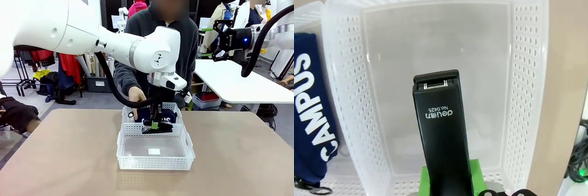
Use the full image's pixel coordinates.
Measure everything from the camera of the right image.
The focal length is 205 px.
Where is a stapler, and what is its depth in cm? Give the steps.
Pixel: (443, 148)
Edges: (423, 153), (467, 147)
Size in pixels = √((467 − 423)² + (153 − 147)²) = 44 px
True size ≈ 2.7 cm
Depth = focal length × true size ÷ size in pixels = 205 × 2.7 ÷ 44 = 12.6 cm
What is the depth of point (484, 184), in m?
0.12
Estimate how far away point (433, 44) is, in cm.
24.1
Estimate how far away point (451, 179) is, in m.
0.13
